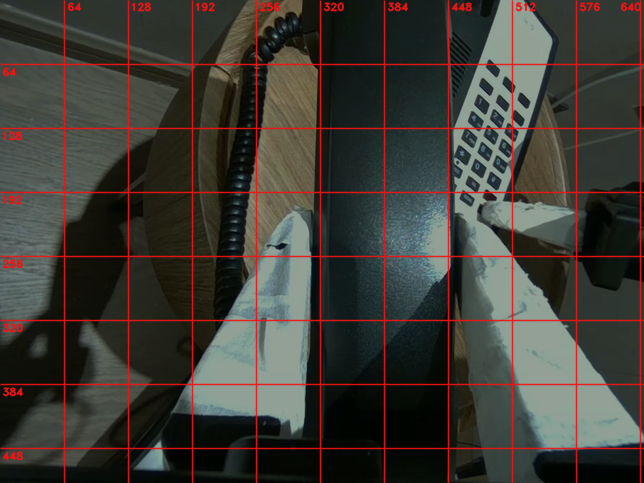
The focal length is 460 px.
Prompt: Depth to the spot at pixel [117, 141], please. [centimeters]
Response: The spot at pixel [117, 141] appears at a camera distance of 77.7 cm.

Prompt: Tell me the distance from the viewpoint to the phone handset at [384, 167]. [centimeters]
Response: Seen from the camera, the phone handset at [384, 167] lies at a depth of 10.6 cm.

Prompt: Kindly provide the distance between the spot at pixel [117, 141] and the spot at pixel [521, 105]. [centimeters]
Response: The segment joining the spot at pixel [117, 141] and the spot at pixel [521, 105] has a length of 64.8 cm.

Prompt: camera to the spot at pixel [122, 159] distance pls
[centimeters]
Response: The camera is separated from the spot at pixel [122, 159] by 78.0 cm.

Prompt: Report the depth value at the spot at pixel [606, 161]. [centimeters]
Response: The estimated depth of the spot at pixel [606, 161] from the camera is 99.8 cm.

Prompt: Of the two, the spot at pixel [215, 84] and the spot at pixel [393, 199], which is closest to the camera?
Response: Comparing the spot at pixel [215, 84] and the spot at pixel [393, 199], the smaller distance from the camera belongs to the spot at pixel [393, 199].

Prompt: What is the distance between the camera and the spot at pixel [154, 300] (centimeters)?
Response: From where the picture was taken, the spot at pixel [154, 300] is about 80.5 cm away.

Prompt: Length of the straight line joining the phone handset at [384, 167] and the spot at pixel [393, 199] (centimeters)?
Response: The Euclidean distance from the phone handset at [384, 167] to the spot at pixel [393, 199] measures 0.8 cm.

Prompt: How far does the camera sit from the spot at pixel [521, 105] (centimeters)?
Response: The spot at pixel [521, 105] appears at a camera distance of 37.1 cm.

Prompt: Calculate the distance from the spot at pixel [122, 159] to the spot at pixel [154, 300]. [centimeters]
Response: Going straight from the spot at pixel [122, 159] to the spot at pixel [154, 300] covers 24.5 cm.

